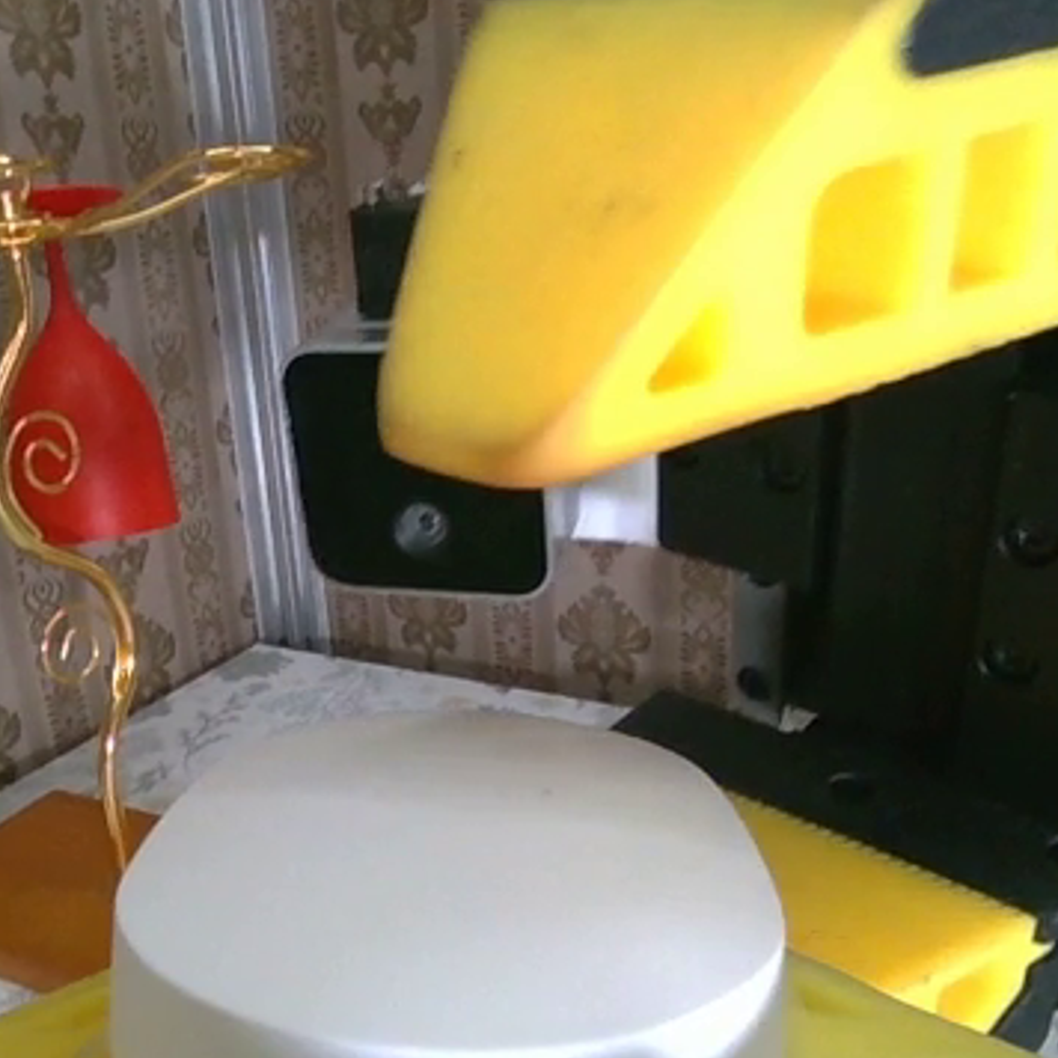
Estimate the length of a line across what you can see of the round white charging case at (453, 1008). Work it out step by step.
Physical size ≈ 3.4 cm
Opposite edges: (114, 1008), (780, 1008)
Apparent size = 780 − 114 = 666 px
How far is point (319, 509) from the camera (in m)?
0.188
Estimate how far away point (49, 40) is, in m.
0.678
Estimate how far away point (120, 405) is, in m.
0.570
